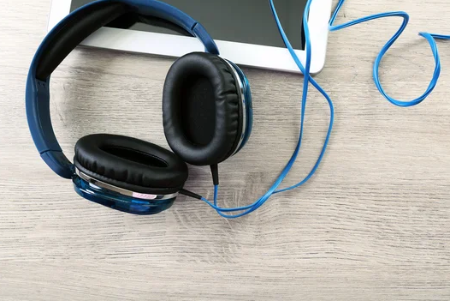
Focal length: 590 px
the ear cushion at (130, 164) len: 88 mm
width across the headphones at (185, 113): 178 mm
